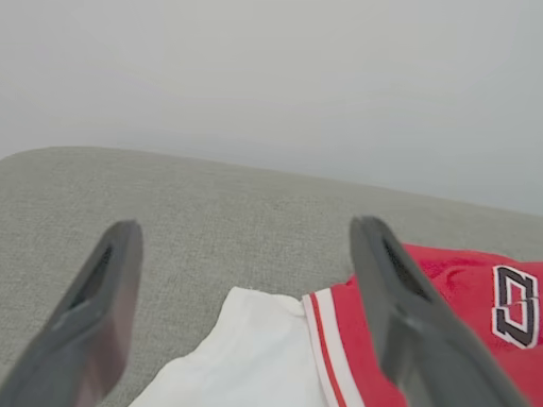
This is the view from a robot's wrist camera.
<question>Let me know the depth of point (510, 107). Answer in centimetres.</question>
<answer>I'd estimate 58.1 centimetres.</answer>
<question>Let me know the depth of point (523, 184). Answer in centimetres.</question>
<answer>I'd estimate 63.2 centimetres.</answer>
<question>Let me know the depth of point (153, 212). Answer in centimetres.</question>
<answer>I'd estimate 40.4 centimetres.</answer>
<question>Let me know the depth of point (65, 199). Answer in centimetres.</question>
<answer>I'd estimate 41.0 centimetres.</answer>
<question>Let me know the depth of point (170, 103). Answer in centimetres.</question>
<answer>I'd estimate 59.1 centimetres.</answer>
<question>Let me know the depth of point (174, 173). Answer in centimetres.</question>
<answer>I'd estimate 45.6 centimetres.</answer>
